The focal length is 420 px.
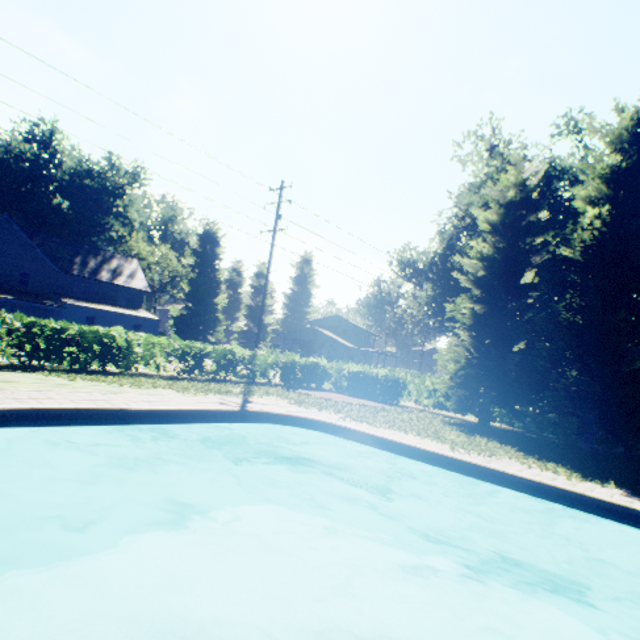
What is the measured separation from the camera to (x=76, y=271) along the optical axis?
165 feet

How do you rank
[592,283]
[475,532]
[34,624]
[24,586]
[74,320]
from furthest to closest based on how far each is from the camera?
[74,320] > [592,283] > [475,532] > [24,586] > [34,624]

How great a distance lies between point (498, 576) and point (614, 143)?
54.2ft

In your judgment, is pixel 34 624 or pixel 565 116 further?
pixel 565 116

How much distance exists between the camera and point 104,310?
47605 millimetres

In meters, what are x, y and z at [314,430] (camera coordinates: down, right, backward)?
(3.62, -0.14, -13.33)

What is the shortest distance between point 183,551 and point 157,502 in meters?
2.05

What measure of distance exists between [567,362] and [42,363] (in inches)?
811

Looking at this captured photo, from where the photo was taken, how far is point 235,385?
19.5 m

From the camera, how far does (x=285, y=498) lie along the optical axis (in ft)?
43.5

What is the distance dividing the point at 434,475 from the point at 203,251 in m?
45.7

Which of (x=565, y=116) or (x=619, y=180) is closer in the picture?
(x=619, y=180)

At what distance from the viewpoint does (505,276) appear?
18273 mm

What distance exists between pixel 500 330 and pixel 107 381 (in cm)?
1514

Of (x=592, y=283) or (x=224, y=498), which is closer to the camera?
(x=224, y=498)

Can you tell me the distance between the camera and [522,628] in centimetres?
741

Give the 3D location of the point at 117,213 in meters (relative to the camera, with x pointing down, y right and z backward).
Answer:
(-14.75, -28.64, -63.42)

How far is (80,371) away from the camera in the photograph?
16.4 m

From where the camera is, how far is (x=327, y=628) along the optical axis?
6.98 m

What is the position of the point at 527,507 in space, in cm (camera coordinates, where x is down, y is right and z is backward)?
(431, 474, -897)

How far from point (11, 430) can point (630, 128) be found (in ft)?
72.1

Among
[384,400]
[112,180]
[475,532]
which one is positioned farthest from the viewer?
[112,180]

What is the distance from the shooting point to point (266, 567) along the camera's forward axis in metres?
9.09
